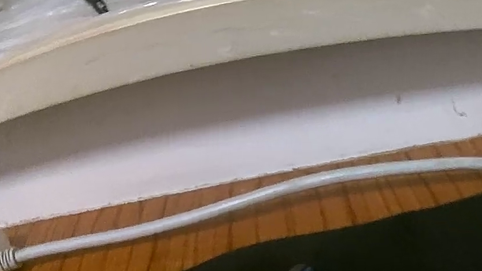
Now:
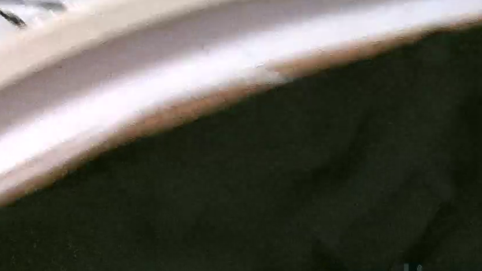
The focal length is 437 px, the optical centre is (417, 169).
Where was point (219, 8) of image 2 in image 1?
[430, 42]
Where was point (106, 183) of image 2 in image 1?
out of view
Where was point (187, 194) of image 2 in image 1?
out of view
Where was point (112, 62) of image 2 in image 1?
[248, 94]
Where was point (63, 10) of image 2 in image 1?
out of view
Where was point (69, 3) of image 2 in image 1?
out of view
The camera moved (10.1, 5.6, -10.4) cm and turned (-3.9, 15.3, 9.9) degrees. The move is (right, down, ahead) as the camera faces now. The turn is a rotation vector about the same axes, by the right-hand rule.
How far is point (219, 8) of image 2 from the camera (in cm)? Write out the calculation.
In image 1: (430, 42)
Lens distortion: too large to triangulate
Depth by eye ≈ 32.9 cm
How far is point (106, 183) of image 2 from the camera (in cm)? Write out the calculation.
In image 1: out of view, so can't triangulate
Depth by eye ≈ 22.9 cm
